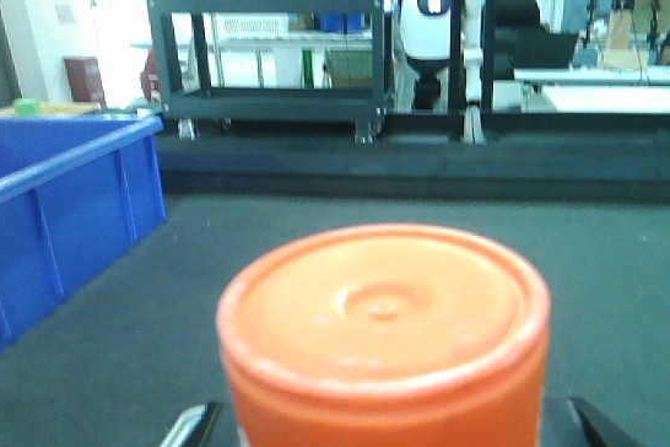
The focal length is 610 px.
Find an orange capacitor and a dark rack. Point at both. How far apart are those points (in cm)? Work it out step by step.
Orange capacitor: at (385, 393), depth ≈ 6.6 cm
Dark rack: at (285, 106), depth ≈ 186.5 cm
Offset across the image ≈ 61.3 cm
Depth offset = 186.5 − 6.6 = 179.9 cm
Distance = √(offset across the image² + depth offset²) = √(61.3² + 179.9²) = 190.1 cm
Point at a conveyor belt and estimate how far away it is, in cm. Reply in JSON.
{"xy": [633, 283], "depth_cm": 80.9}
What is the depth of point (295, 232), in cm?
99.9
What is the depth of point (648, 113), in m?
1.97
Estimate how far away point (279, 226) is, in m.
1.03
